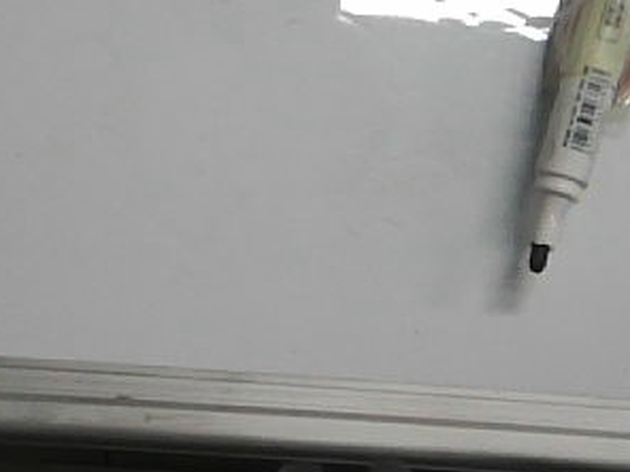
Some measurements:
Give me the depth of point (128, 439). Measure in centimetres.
26
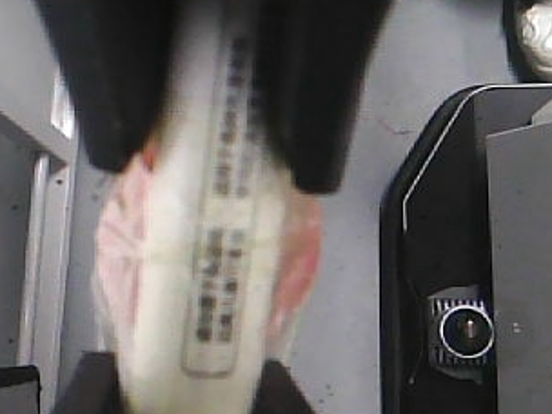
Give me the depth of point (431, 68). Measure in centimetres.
107
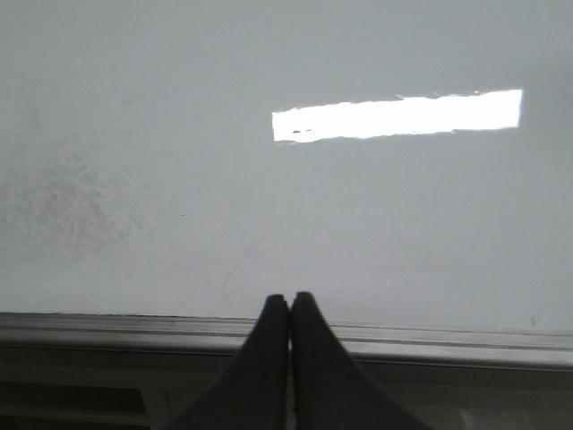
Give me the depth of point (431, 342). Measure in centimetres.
25
